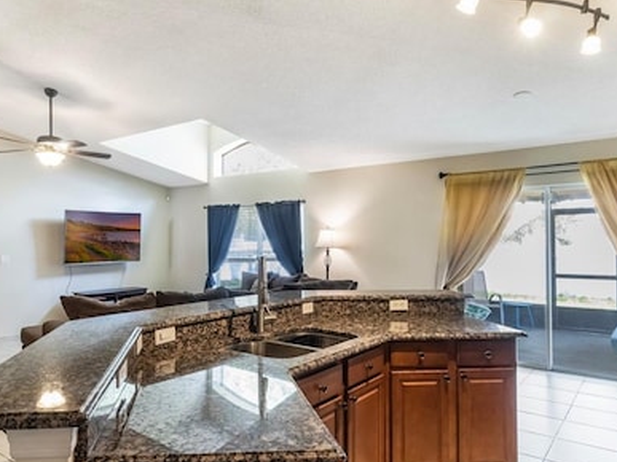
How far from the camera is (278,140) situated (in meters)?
5.75

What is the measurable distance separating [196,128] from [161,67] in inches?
162

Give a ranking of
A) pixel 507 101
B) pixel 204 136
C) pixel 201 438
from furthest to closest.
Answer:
pixel 204 136 → pixel 507 101 → pixel 201 438

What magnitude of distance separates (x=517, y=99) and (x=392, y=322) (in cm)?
242

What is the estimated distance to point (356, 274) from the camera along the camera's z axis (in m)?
6.68

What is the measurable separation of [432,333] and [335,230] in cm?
409

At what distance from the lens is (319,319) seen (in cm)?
313

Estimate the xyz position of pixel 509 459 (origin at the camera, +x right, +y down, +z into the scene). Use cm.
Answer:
(110, 129, 285)

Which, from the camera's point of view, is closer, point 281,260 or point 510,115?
point 510,115

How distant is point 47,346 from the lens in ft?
5.11

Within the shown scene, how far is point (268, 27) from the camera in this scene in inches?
129

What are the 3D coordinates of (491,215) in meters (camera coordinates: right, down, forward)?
(2.02, -0.17, 5.75)

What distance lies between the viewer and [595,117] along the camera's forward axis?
4.72m

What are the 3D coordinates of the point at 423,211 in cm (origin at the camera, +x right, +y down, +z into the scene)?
(138, -25, 622)

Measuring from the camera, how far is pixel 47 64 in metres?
3.88

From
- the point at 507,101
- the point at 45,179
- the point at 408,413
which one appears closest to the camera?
the point at 408,413

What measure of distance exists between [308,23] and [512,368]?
248cm

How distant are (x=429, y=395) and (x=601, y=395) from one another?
114 inches

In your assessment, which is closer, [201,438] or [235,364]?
[201,438]

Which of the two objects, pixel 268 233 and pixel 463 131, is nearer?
pixel 463 131

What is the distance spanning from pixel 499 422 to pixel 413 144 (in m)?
3.51

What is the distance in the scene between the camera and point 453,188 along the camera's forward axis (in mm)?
5971

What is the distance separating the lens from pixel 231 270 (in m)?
7.97
